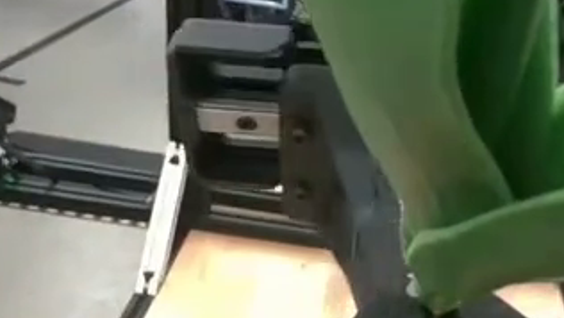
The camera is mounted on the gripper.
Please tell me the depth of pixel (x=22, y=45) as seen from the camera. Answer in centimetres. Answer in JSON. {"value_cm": 338.5}
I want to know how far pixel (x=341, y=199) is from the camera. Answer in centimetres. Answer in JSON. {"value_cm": 15.0}
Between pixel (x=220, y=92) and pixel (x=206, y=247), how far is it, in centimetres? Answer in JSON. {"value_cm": 48.5}
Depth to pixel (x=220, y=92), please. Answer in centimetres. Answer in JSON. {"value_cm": 17.6}
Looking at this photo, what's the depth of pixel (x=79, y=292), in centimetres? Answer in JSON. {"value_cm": 176.2}
